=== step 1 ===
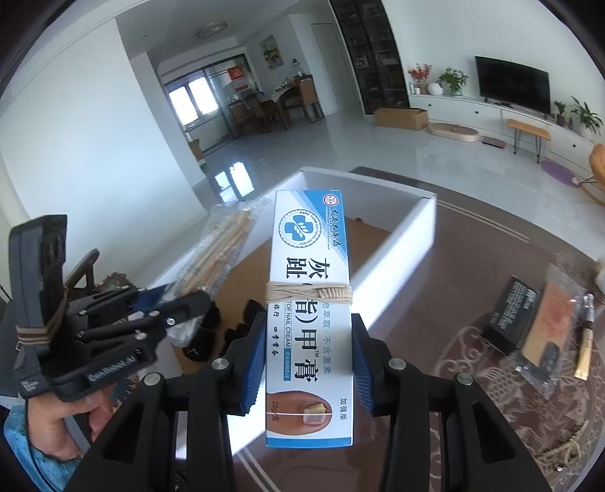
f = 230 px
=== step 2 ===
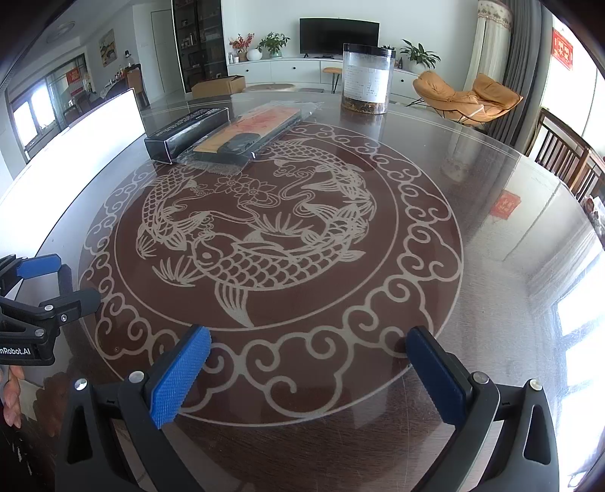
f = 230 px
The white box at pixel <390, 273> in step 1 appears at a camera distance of 0.9 feet.
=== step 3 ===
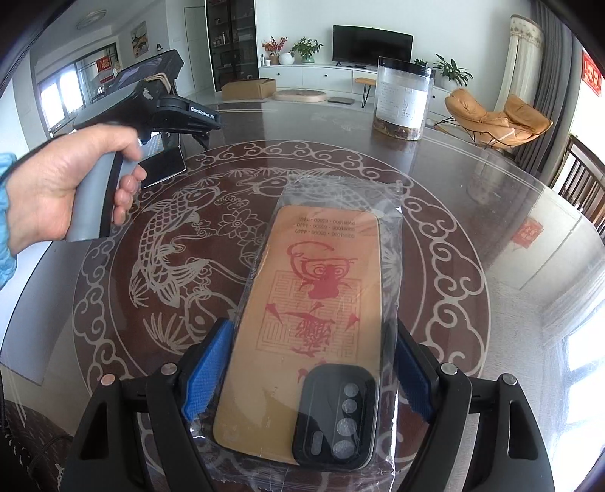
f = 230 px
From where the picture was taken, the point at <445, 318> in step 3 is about 0.4 feet away.
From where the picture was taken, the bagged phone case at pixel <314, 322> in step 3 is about 0.3 feet away.
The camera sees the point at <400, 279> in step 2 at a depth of 0.4 feet.
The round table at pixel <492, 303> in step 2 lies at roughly 0.4 feet from the camera.
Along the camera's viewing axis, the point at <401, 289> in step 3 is 0.4 feet out.
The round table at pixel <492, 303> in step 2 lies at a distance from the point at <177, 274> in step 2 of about 0.7 feet.
